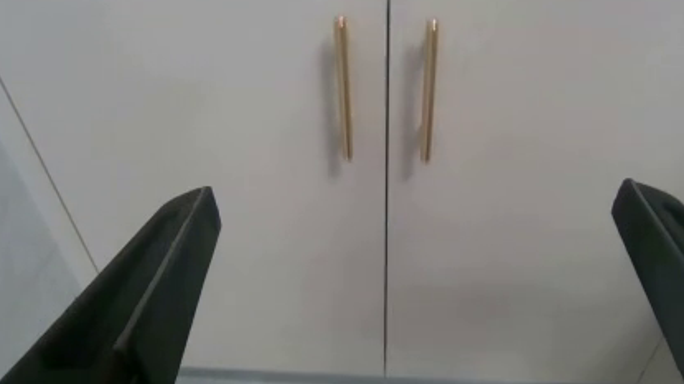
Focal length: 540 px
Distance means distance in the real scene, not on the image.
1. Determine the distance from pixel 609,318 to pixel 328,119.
45.9 cm
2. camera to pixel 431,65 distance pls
45.6 cm
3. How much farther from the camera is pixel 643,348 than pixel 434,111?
19.3 cm
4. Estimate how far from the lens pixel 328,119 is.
53.0 cm
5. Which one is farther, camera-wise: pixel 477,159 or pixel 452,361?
pixel 452,361
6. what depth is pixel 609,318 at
67.3 cm
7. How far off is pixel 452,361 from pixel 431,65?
48.4 cm
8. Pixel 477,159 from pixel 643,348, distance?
41.5 cm
